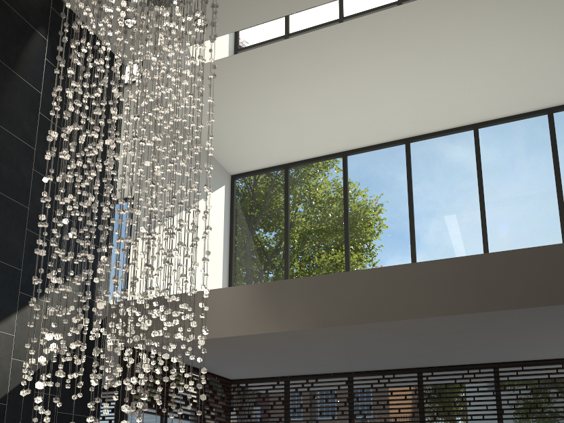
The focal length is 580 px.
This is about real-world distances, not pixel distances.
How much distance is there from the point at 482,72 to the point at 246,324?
4.00m

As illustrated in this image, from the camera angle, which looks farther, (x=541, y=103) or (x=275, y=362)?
(x=541, y=103)

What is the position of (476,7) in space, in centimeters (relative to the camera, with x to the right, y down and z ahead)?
(188, -192, 624)

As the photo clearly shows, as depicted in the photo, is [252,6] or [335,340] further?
[252,6]

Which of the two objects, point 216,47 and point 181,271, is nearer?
point 216,47

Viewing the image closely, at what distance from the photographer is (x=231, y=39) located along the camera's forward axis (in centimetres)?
661

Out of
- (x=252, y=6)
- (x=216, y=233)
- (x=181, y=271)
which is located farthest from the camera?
(x=216, y=233)

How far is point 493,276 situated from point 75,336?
12.1ft

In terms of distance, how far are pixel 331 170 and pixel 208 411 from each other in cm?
375

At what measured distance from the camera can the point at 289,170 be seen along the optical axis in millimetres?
8794

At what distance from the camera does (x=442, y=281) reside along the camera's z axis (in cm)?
490

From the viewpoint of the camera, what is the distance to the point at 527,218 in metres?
7.21

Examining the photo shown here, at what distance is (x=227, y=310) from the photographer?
5.56 meters

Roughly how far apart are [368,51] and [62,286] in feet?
14.5

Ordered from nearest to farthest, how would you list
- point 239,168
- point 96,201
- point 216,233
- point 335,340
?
point 96,201
point 335,340
point 216,233
point 239,168

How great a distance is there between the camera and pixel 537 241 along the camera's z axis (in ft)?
23.1

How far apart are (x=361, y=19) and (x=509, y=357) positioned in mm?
3856

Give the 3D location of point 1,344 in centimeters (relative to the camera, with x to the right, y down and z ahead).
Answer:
(-220, 102, 443)

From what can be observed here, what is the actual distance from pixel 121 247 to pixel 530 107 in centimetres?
522

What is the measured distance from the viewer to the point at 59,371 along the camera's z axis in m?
3.80

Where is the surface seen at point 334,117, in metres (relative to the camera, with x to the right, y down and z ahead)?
(0.67, -1.15, 7.83)

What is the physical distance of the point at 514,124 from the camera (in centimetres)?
778

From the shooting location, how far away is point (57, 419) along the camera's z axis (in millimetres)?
4771
